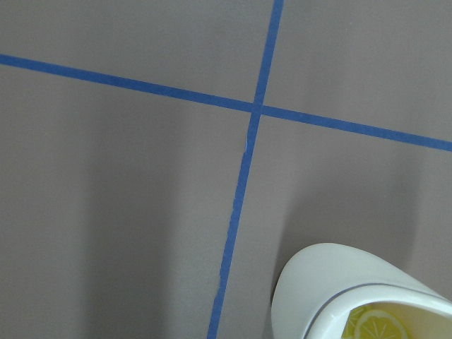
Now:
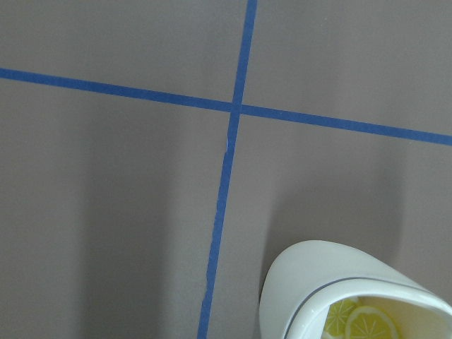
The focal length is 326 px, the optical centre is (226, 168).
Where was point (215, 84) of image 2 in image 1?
[237, 83]
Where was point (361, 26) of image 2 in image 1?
[386, 32]
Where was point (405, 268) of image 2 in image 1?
[416, 273]
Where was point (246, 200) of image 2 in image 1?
[262, 200]
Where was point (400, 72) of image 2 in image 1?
[422, 79]
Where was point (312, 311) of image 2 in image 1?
[332, 316]
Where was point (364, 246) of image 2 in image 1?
[377, 251]
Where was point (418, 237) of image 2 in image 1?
[431, 244]
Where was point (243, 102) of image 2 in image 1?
[265, 103]
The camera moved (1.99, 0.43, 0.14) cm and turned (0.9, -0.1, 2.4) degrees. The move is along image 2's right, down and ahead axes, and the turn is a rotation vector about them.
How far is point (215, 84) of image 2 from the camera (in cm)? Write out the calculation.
Same point in image 1: (237, 83)
Lens distortion: small
Without the rotation = (237, 83) rotated by (-0.9, 0.1, -2.4) degrees = (234, 88)
Shift in x = 234 − 215 = 19 px
Pixels from centre = 234 − 226 = 8 px
Depth = (focal length × move right − pixels from centre × move ahead) ÷ shift = (326 × 1.99 − 8 × 0.14) ÷ 19 = (648.74 − 1.12) ÷ 19 = 647.62 ÷ 19 = 34.1 cm
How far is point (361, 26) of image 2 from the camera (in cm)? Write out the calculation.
Same point in image 1: (386, 32)
Lens distortion: small
Without the rotation = (386, 32) rotated by (-0.9, 0.1, -2.4) degrees = (380, 31)
Shift in x = 380 − 361 = 19 px
Pixels from centre = 380 − 226 = 154 px
Depth = (focal length × move right − pixels from centre × move ahead) ÷ shift = (326 × 1.99 − 154 × 0.14) ÷ 19 = (648.74 − 21.56) ÷ 19 = 627.18 ÷ 19 = 33.0 cm
